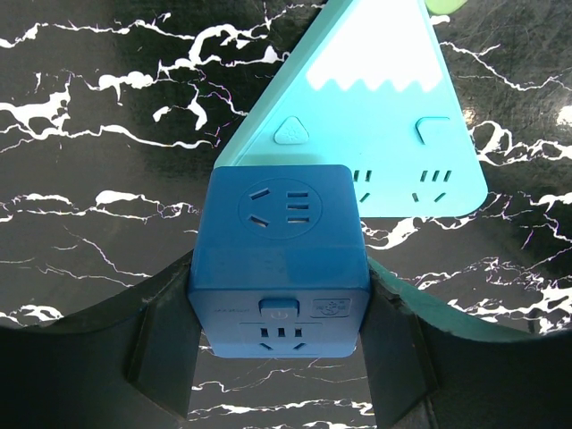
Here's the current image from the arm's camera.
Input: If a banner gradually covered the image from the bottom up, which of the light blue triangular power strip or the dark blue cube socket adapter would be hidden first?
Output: the dark blue cube socket adapter
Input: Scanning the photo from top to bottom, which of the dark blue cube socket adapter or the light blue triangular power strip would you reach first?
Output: the light blue triangular power strip
